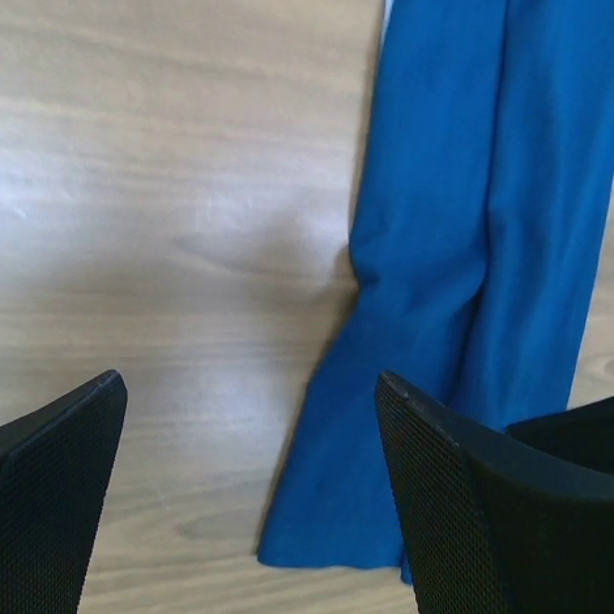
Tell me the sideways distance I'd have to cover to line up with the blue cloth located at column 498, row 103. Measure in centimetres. 13.5 right
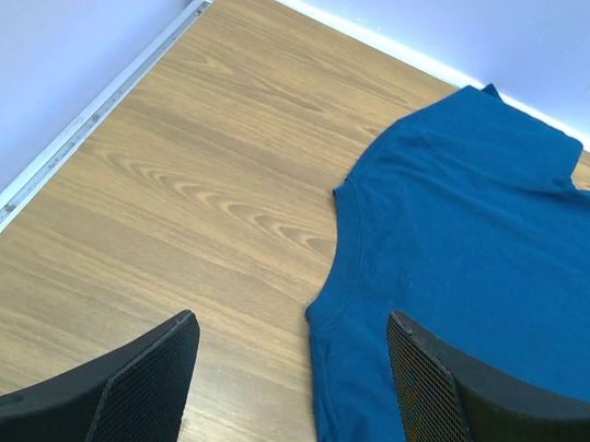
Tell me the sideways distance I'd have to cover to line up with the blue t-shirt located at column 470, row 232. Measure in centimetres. 17.3 right
